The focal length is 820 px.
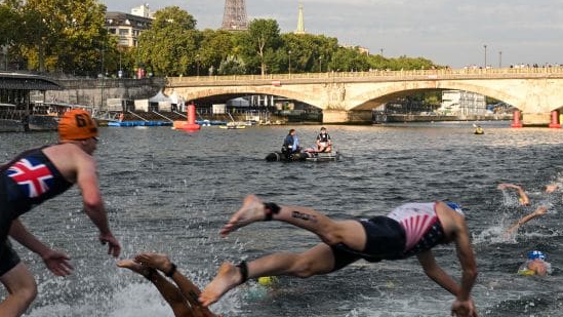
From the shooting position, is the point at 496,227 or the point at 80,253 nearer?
the point at 80,253

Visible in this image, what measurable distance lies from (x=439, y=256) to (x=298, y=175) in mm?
18872

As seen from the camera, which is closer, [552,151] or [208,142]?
[552,151]

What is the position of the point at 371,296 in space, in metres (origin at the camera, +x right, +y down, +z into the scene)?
(1.35, 2.06, 12.16)

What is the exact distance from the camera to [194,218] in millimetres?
21490

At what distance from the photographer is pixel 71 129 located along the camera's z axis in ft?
22.0

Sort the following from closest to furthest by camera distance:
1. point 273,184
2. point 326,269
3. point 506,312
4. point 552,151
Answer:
point 326,269
point 506,312
point 273,184
point 552,151

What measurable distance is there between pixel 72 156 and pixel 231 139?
62735 millimetres

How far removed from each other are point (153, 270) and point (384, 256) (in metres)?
2.02

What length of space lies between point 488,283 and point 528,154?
39444mm

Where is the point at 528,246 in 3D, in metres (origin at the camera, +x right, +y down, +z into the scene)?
(5.03, 1.79, 16.50)

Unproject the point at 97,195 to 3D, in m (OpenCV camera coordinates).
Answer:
(-1.42, 0.29, 6.40)

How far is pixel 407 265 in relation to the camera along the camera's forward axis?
14732 mm

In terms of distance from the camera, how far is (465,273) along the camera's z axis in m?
7.49

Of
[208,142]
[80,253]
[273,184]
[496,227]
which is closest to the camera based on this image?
[80,253]

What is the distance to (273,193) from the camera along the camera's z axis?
28625 millimetres

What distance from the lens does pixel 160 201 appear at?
2513 centimetres

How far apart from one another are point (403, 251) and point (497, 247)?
982 centimetres

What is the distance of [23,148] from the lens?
50123 millimetres

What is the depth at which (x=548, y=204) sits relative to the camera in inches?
911

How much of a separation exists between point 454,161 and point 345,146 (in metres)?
16.0

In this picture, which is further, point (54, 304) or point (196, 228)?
point (196, 228)

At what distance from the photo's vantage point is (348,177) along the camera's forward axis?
112ft
